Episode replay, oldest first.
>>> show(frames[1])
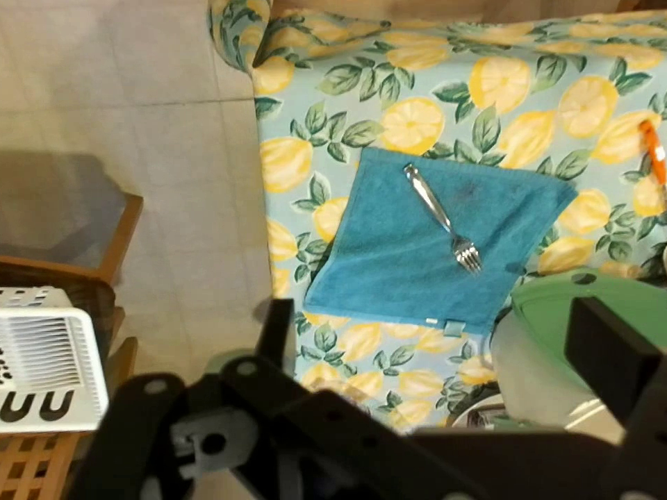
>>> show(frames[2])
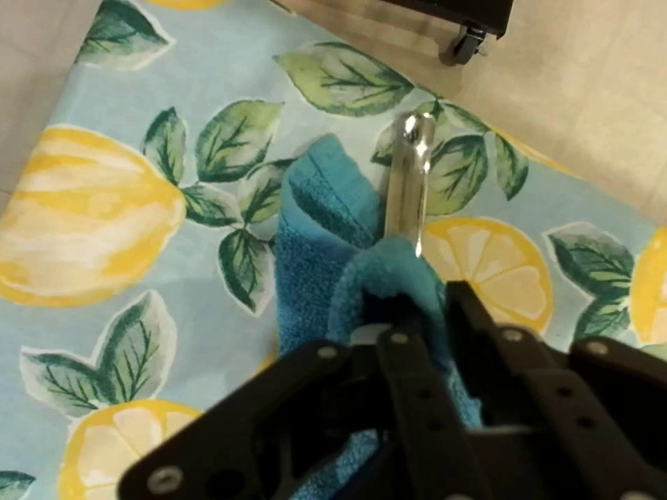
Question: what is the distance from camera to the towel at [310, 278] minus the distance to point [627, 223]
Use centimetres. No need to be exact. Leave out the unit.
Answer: -3

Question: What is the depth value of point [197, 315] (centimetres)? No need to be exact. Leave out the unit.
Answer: 21

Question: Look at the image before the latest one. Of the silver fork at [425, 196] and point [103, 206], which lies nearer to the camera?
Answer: silver fork at [425, 196]

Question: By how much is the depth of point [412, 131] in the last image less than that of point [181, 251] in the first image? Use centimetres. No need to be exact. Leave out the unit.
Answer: 138

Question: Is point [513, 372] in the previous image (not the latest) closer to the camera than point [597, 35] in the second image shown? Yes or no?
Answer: yes

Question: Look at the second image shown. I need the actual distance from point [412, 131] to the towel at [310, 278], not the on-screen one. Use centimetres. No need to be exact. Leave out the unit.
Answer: 7

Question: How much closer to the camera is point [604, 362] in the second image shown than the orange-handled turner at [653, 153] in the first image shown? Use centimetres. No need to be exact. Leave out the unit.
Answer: 56

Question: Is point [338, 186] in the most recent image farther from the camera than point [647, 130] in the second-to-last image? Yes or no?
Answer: no

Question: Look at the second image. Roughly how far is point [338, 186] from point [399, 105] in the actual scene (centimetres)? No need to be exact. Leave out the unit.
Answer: 4

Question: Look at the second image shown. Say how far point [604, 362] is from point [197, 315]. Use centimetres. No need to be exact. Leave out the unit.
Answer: 15

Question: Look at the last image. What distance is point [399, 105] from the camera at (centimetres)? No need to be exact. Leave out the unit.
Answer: 21

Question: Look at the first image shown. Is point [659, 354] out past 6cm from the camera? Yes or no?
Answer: yes

